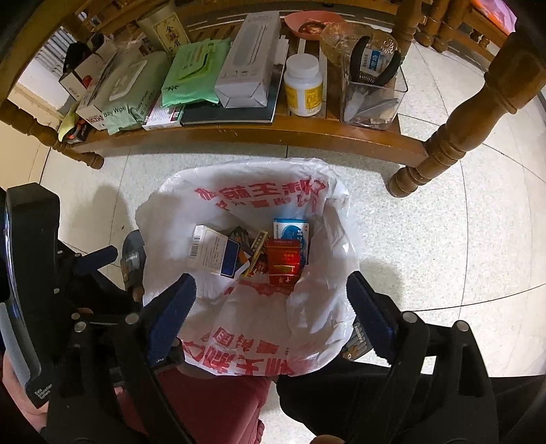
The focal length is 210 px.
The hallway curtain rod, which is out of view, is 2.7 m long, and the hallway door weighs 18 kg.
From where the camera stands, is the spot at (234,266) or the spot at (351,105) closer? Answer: the spot at (351,105)
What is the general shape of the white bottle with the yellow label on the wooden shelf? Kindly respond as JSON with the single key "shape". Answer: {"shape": "cylindrical"}
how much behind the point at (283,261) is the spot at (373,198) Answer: 6.2 cm
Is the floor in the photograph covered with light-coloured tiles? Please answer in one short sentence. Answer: Yes, the floor is covered with light-coloured tiles.
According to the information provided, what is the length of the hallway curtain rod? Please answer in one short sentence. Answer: The hallway curtain rod is 2.7 m long.
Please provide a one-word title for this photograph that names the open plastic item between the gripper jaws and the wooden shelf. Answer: Bag
